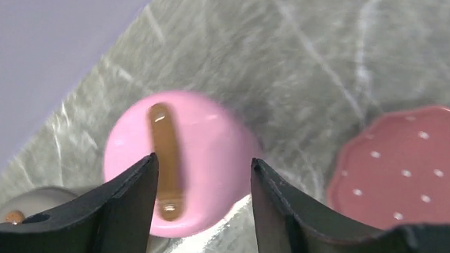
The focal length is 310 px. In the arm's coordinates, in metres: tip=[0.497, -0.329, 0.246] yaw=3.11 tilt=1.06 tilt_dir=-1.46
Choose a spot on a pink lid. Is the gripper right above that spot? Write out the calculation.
Pink lid: at (218, 148)
Spot straight below the gripper: (228, 167)
Offset right in the image: about -0.006 m
Offset up in the image: about 0.012 m
Image right, in the arm's axes = (cos(yaw), sin(yaw)) = (cos(3.11), sin(3.11)) = (-1.000, 0.032)
Image up, in the arm's axes = (-sin(yaw), cos(yaw)) = (-0.032, -1.000)
Move = offset right * image right + offset up * image up = -0.006 * (-1.000, 0.032) + 0.012 * (-0.032, -1.000) = (0.006, -0.012) m
New position = tip + move = (0.497, -0.329) + (0.006, -0.012) = (0.503, -0.341) m
Length of the move = sqrt(0.006^2 + (-0.012)^2) = 0.013 m
Lined up (within 0.02 m)? 0.013 < 0.02, so yes
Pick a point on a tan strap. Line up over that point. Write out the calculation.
Tan strap: at (164, 137)
Spot straight below the gripper: (228, 167)
Offset right in the image: about -0.046 m
Offset up in the image: about 0.021 m
Image right, in the arm's axes = (cos(yaw), sin(yaw)) = (cos(3.11), sin(3.11)) = (-1.000, 0.032)
Image up, in the arm's axes = (-sin(yaw), cos(yaw)) = (-0.032, -1.000)
Move = offset right * image right + offset up * image up = -0.046 * (-1.000, 0.032) + 0.021 * (-0.032, -1.000) = (0.045, -0.022) m
New position = tip + move = (0.497, -0.329) + (0.045, -0.022) = (0.542, -0.351) m
Length of the move = sqrt(0.045^2 + (-0.022)^2) = 0.050 m
Already lined up (within 0.02 m)? 0.050 >= 0.02, so no
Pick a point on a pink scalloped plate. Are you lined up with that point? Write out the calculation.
Pink scalloped plate: at (402, 172)
Spot straight below the gripper: (228, 167)
Offset right in the image: about 0.151 m
Offset up in the image: about -0.001 m
Image right, in the arm's axes = (cos(yaw), sin(yaw)) = (cos(3.11), sin(3.11)) = (-1.000, 0.032)
Image up, in the arm's axes = (-sin(yaw), cos(yaw)) = (-0.032, -1.000)
Move = offset right * image right + offset up * image up = 0.151 * (-1.000, 0.032) + (-0.001) * (-0.032, -1.000) = (-0.151, 0.006) m
New position = tip + move = (0.497, -0.329) + (-0.151, 0.006) = (0.346, -0.323) m
Length of the move = sqrt((-0.151)^2 + 0.006^2) = 0.151 m
Lined up (within 0.02 m)? 0.151 >= 0.02, so no
